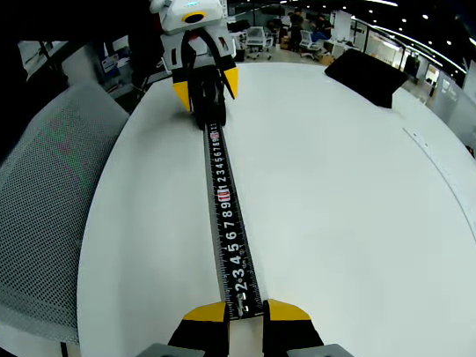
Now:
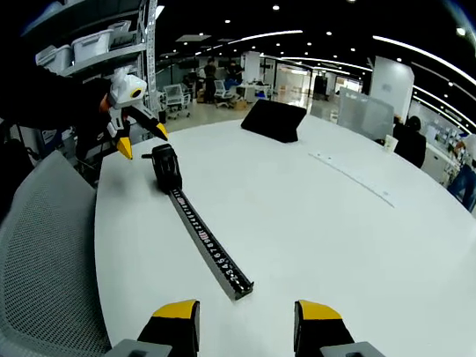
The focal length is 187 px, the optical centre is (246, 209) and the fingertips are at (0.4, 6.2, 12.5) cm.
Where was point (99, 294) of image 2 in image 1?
[81, 248]
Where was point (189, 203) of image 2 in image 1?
[224, 141]
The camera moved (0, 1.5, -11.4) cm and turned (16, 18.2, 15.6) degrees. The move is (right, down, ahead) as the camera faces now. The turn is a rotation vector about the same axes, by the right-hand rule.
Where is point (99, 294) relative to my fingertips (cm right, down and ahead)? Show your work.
Match in image 1: (81, 248)
Lens distortion: too large to triangulate
Estimated depth ≈ 17.3 cm
Right of the camera ≈ -19.8 cm
Down from the camera ≈ 11.5 cm
From the fingertips = (right, down, depth) - fingertips = (-19.8, 11.5, 17.3) - (0.4, 6.2, 12.5) = (-20.2, 5.3, 4.8) cm
Would the fingertips close on that exact spot? no
